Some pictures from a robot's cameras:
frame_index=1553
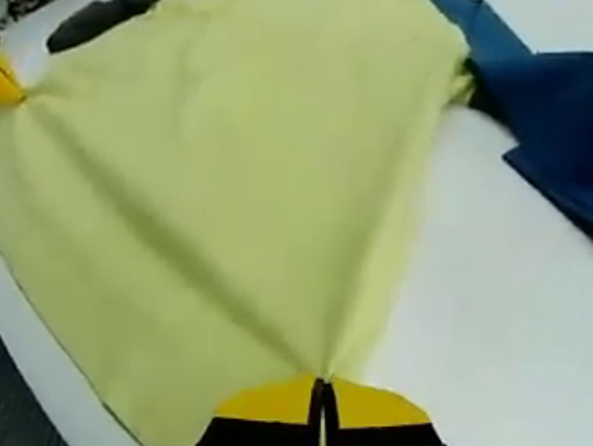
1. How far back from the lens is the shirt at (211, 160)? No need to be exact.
The estimated depth of the shirt at (211, 160) from the camera is 201 millimetres.
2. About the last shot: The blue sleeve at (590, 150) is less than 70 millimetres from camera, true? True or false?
false
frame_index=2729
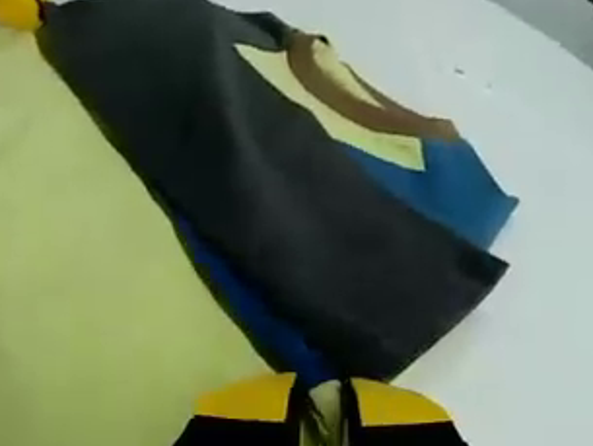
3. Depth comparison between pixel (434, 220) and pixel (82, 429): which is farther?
Of pixel (434, 220) and pixel (82, 429), the camera is farther from pixel (434, 220).
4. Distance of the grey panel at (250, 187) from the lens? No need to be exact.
The grey panel at (250, 187) has a depth from the camera of 166 millimetres.
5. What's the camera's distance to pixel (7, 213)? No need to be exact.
In this image, the depth of pixel (7, 213) is roughly 135 millimetres.
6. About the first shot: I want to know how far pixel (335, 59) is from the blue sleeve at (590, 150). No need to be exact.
The blue sleeve at (590, 150) lies at a distance from pixel (335, 59) of about 170 millimetres.
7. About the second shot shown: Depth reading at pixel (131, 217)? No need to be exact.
Pixel (131, 217) sits 153 millimetres from the camera.
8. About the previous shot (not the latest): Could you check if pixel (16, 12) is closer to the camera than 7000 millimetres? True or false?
true
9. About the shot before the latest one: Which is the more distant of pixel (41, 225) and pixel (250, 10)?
For pixel (41, 225) versus pixel (250, 10), the deeper object is pixel (250, 10).
